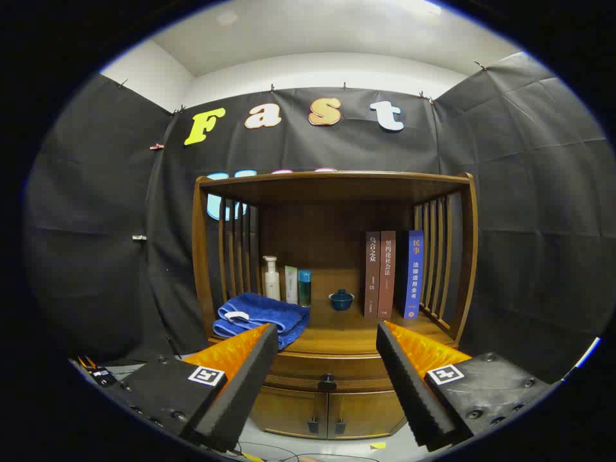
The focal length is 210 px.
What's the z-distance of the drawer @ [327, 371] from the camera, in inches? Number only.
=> 12.5
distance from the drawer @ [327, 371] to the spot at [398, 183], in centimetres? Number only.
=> 44.7
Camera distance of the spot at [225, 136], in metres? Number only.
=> 1.174
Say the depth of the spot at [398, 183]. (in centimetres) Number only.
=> 37.5
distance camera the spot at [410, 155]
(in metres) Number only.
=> 1.081
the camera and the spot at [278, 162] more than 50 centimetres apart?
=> Yes
